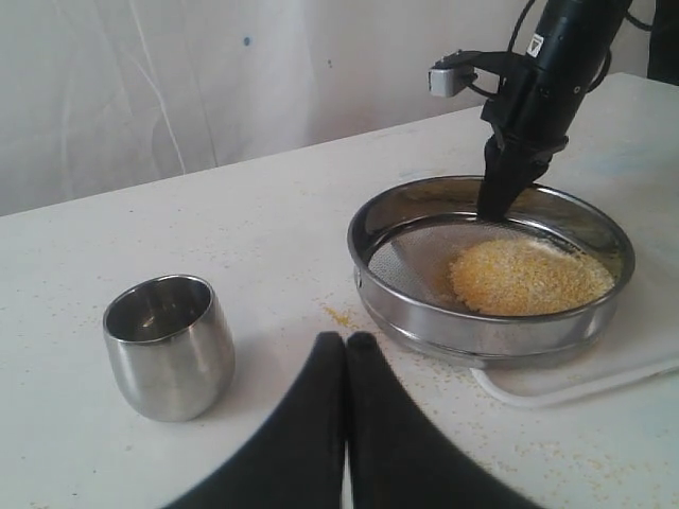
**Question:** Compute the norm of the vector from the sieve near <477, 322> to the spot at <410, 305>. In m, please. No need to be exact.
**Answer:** 0.05 m

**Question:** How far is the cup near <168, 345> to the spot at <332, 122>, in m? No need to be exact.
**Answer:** 0.57 m

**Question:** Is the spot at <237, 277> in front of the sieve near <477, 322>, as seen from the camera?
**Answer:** no

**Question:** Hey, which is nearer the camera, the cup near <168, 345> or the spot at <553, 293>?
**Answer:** the cup near <168, 345>

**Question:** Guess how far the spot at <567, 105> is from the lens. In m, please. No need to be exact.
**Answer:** 0.39 m

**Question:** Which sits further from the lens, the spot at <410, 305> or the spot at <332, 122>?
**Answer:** the spot at <332, 122>

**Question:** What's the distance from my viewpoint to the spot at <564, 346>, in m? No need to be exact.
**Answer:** 0.34 m

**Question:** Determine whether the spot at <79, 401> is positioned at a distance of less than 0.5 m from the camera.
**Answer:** yes

